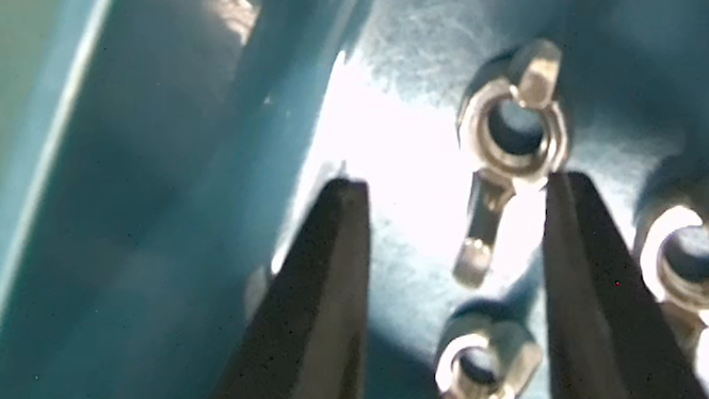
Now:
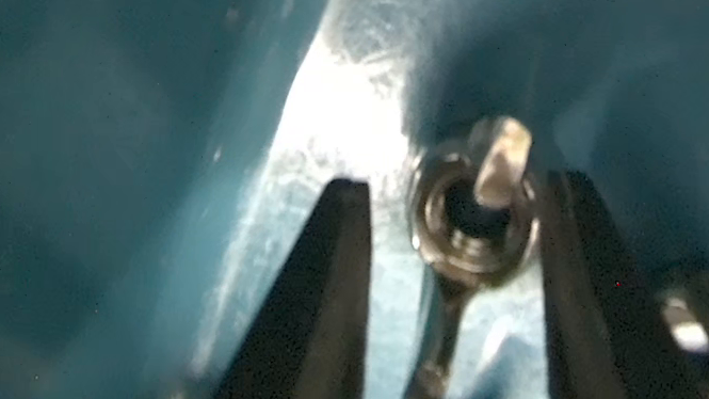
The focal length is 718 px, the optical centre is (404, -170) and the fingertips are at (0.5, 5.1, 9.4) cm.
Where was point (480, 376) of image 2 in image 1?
[514, 279]
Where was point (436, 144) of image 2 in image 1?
[481, 69]
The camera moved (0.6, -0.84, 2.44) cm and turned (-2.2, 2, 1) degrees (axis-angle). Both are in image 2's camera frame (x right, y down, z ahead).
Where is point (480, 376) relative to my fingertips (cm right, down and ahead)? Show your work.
Same point in image 1: (514, 279)
Lens distortion: small
With the camera's turn undone = (514, 279) rotated by (2.2, -2, -1) degrees = (494, 238)
Shift in y = 238 - 376 = -138 px
Pixels from centre = 238 - (-170) = 408 px
Depth = (focal length * move down - pixels from centre * move ahead) / shift = (718 * (-0.84) - 408 * 2.44) / (-138) = (-603.12 - 995.52) / (-138) = -1598.64 / (-138) = 11.6 cm
Right of the camera ~ 1.2 cm
Down from the camera ~ 8.2 cm
From the fingertips = (right, down, depth) - fingertips = (1.2, 8.2, 11.6) - (0.5, 5.1, 9.4) = (0.7, 3.1, 2.2) cm
Is that point where the fingertips would close? no
